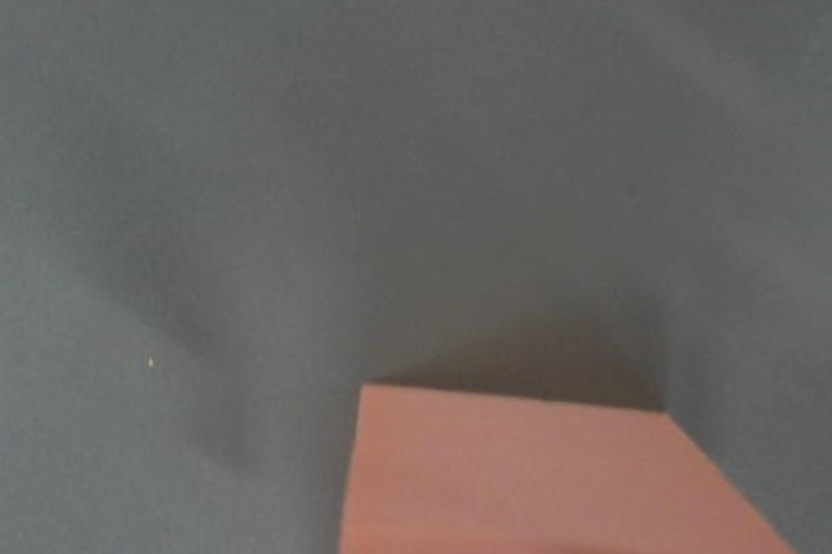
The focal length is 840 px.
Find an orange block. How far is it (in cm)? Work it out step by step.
Location: (484, 496)
Opposite edges: (347, 493), (738, 493)
Size in the image = 738 - 347 = 391 px
Physical size ≈ 6.0 cm
Distance = focal length * physical size / size in the image = 840 * 6.0 / 391 = 12.9 cm
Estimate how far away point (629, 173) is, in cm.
17.8
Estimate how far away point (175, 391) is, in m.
0.178
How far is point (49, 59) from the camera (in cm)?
17.4
